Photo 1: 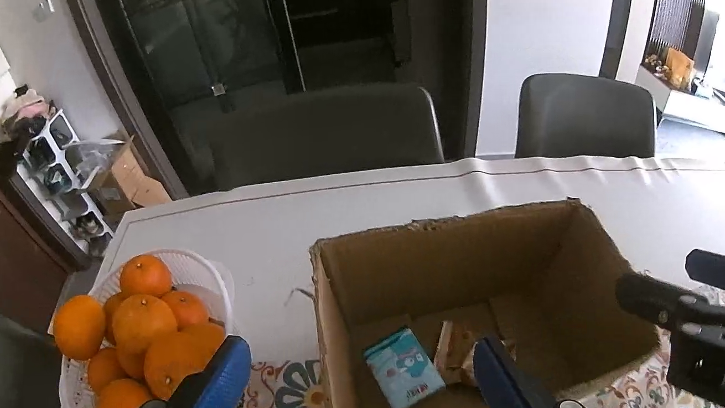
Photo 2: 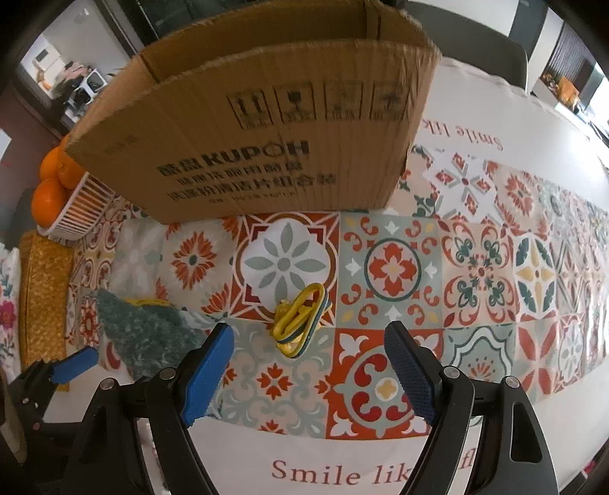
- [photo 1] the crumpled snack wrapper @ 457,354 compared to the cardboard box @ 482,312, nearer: The crumpled snack wrapper
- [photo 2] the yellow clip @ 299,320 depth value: 0.166 metres
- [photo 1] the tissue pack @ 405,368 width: 0.052 metres
